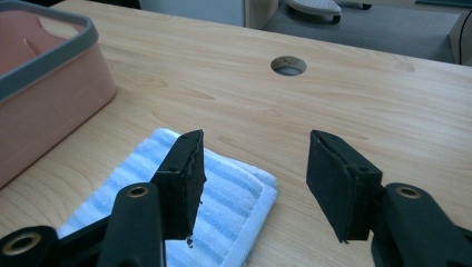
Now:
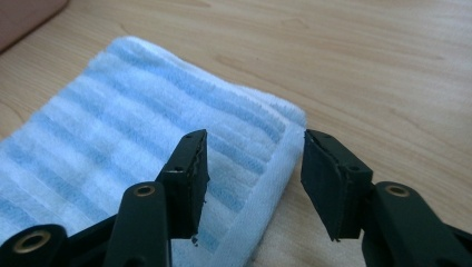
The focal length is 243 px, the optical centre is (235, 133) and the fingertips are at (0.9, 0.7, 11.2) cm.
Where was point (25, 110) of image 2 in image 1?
[91, 175]
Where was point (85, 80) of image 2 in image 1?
[137, 157]
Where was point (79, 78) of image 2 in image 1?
[132, 155]
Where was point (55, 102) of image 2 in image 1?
[118, 172]
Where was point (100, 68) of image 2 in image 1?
[146, 148]
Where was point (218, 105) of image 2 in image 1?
[222, 174]
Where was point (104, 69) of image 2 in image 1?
[149, 150]
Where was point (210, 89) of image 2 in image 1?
[217, 164]
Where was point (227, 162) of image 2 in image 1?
[228, 210]
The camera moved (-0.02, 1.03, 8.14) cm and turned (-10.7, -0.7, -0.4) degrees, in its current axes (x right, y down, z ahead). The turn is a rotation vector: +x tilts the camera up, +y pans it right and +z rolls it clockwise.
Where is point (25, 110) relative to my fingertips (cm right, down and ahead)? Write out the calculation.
Match in image 1: (91, 175)
Lens distortion: small
Corrected for the turn = (91, 175) rotated by (10.7, 0.7, 0.4) degrees = (97, 128)
Parallax in x = 97 - 25 = 72 px
Pixels from centre = 97 - 235 = -138 px
Depth = (focal length × move right - pixels from centre × move ahead) / parallax = (243 × (-0.02) - (-138) × 8.14) / 72 = (-4.86 - (-1123.32)) / 72 = 1118.46 / 72 = 15.5 cm
Right of the camera ≈ -13.6 cm
Down from the camera ≈ -1.5 cm
From the fingertips = (right, down, depth) - fingertips = (-13.6, -1.5, 15.5) - (0.9, 0.7, 11.2) = (-14.5, -2.2, 4.3) cm
If I closed now, would that point be between the fingertips? no
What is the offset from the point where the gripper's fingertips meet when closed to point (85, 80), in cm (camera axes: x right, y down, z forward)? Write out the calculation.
Match in image 1: (137, 157)
Lens distortion: small
Corrected for the turn = (137, 157) rotated by (10.7, 0.7, 0.4) degrees = (141, 111)
Parallax in x = 141 - 85 = 56 px
Pixels from centre = 141 - 235 = -94 px
Depth = (focal length × move right - pixels from centre × move ahead) / parallax = (243 × (-0.02) - (-94) × 8.14) / 56 = (-4.86 - (-765.16)) / 56 = 760.3 / 56 = 13.6 cm
Right of the camera = (x - centre x) × depth / focal length = (85 - 235) × 13.6 / 243 = -8.4 cm
Down from the camera = (y - centre y) × depth / focal length = (80 - 133) × 13.6 / 243 = -3.0 cm
From the fingertips = (right, down, depth) - fingertips = (-8.4, -3.0, 13.6) - (0.9, 0.7, 11.2) = (-9.3, -3.7, 2.4) cm
If I closed now, would that point be between the fingertips? no
